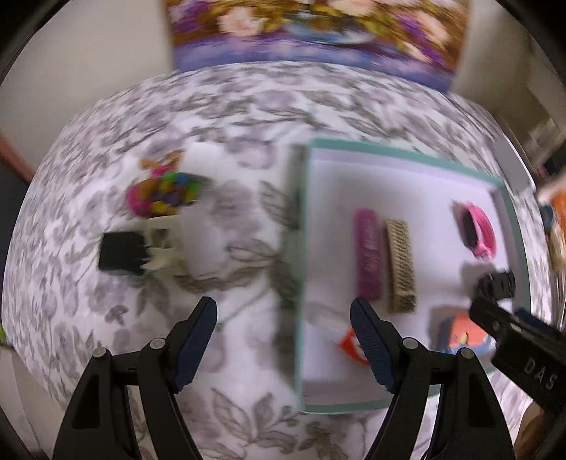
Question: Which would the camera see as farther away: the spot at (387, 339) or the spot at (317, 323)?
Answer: I'd go with the spot at (317, 323).

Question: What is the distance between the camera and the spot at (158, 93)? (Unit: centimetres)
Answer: The camera is 29.6 cm from the spot at (158, 93).

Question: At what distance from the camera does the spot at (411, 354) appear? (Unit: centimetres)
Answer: Maybe 6.1 cm.

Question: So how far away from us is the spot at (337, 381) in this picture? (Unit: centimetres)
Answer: Its depth is about 14.5 cm.

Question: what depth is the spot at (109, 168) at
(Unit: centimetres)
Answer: I'd estimate 21.9 cm.

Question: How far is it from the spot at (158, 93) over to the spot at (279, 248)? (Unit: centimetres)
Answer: The distance is about 39.6 cm.

